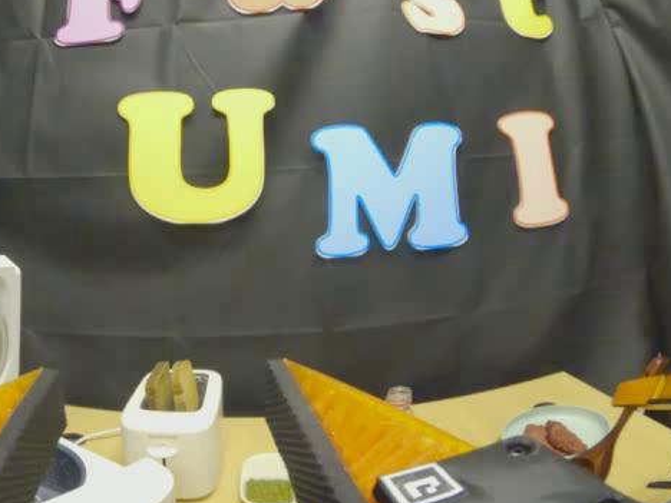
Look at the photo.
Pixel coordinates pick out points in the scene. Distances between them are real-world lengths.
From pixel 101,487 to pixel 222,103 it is 87.9cm.
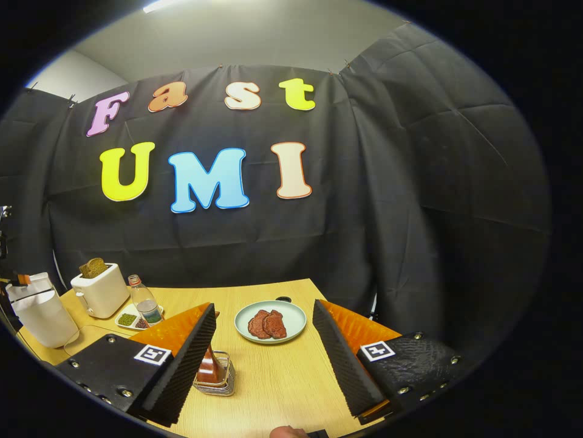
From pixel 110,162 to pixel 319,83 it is 131.3cm.
